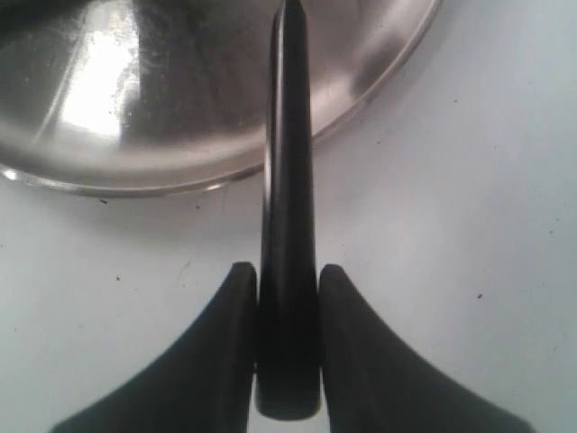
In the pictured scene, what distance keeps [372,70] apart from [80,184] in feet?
0.413

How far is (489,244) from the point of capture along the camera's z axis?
0.181 metres

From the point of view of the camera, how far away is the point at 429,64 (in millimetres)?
191

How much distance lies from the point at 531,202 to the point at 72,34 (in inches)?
8.02

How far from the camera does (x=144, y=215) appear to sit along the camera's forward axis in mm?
185

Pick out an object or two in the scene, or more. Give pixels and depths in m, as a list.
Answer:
- black knife [288,180]: 0.131 m

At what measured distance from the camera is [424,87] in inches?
7.48

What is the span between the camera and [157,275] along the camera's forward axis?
183 mm

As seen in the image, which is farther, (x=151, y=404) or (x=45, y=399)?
(x=45, y=399)

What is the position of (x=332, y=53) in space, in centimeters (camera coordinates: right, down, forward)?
(1.8, -5.8, 18.4)

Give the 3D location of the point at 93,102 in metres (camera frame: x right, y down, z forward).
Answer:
(-0.081, -0.038, 0.187)

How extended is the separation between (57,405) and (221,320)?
0.425 ft

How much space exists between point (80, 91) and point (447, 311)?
0.575 ft

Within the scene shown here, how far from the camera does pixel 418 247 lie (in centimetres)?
18.2

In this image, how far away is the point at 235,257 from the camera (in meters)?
0.183

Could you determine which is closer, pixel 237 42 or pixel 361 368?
pixel 361 368

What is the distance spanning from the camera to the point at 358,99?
18.1 centimetres
